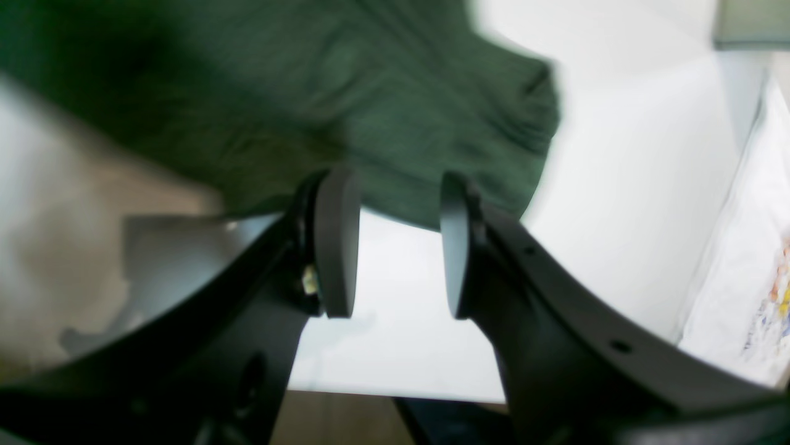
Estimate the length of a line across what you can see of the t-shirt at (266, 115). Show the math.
Real size ≈ 29.2 cm
Opposite edges: (76, 115), (560, 115)
Size in the image = 560 - 76 = 484 px
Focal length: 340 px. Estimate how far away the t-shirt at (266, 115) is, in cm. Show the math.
Distance from the camera = focal length * real size / size in the image = 340 * 29.2 / 484 = 20.5 cm
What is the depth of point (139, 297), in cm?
17.8
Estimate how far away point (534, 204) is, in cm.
26.2
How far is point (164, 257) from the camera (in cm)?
18.1
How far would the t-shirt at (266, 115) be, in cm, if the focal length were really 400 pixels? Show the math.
Distance from the camera = focal length * real size / size in the image = 400 * 29.2 / 484 = 24.1 cm
